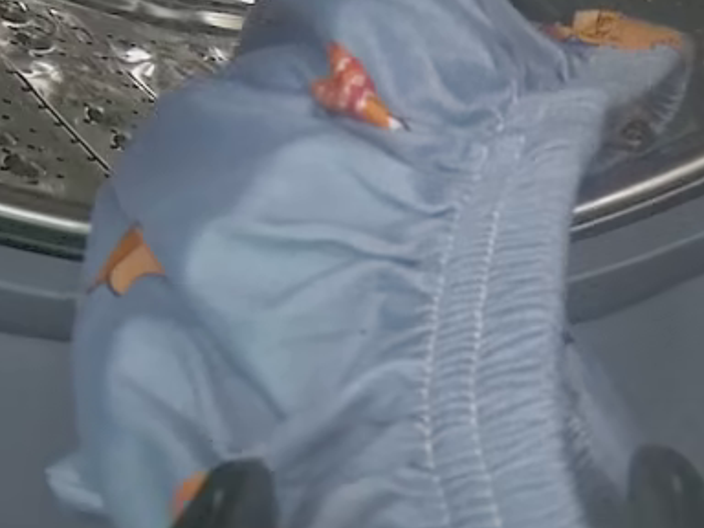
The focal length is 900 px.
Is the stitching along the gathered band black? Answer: No, the stitching is white.
What's the distance to the bunched blue garment located at <385, 305> from the camera position? Roughly is fine. Answer: roughly 11 centimetres
Which is closer: pixel <701, 169>, pixel <180, 435>? Answer: pixel <180, 435>
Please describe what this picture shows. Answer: The picture shows a light blue garment with a gathered elastic band and scattered orange and red printed motifs, held in front of a perforated metal drum with a gray surround.
Distance between pixel <4, 374> and the bunched blue garment located at <385, 305> please
Roughly is fine. Answer: roughly 7 centimetres
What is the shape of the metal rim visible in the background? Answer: Curved, like an arc
